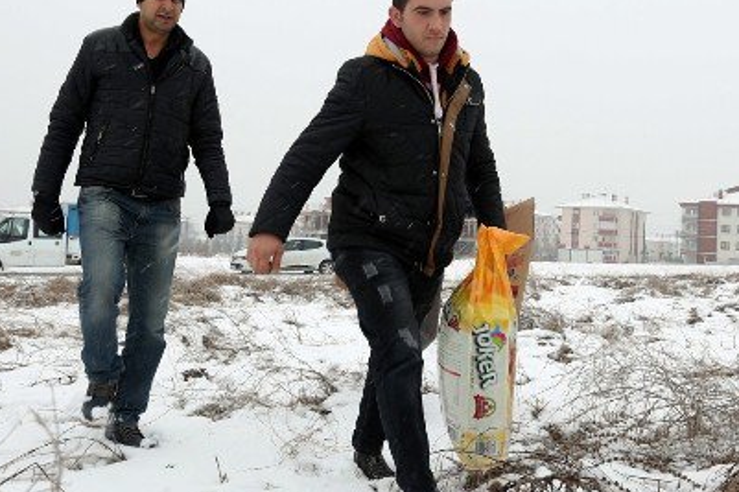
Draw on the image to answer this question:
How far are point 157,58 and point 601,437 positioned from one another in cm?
255

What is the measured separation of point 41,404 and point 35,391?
0.39 m

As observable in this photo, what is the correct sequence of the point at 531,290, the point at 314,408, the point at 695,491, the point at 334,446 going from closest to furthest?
the point at 695,491 < the point at 334,446 < the point at 314,408 < the point at 531,290

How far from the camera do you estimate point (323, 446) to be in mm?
3104

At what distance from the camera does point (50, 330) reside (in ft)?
21.9

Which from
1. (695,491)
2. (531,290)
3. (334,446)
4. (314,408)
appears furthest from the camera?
(531,290)

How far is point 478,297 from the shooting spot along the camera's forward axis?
8.37 ft

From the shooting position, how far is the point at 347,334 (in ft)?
22.1

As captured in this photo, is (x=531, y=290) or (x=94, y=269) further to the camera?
(x=531, y=290)

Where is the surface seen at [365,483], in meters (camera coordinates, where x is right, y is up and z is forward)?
(-0.01, -0.85, 2.74)

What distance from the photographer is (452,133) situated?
2.60m

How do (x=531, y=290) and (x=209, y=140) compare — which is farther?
(x=531, y=290)

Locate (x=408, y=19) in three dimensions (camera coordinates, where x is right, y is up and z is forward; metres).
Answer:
(0.14, 0.81, 2.59)

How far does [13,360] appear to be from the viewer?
515 cm

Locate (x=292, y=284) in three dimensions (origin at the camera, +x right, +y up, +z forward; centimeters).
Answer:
(-124, -62, 1235)

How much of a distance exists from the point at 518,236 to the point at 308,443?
1.26m

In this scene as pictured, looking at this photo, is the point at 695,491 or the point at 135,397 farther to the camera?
the point at 135,397

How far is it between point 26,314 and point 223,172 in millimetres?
4999

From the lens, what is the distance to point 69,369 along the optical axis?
15.5 ft

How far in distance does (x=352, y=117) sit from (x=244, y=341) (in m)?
3.51

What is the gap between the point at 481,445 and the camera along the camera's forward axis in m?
2.55

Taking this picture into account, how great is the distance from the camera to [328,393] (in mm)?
4062

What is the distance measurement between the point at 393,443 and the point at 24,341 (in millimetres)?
4542
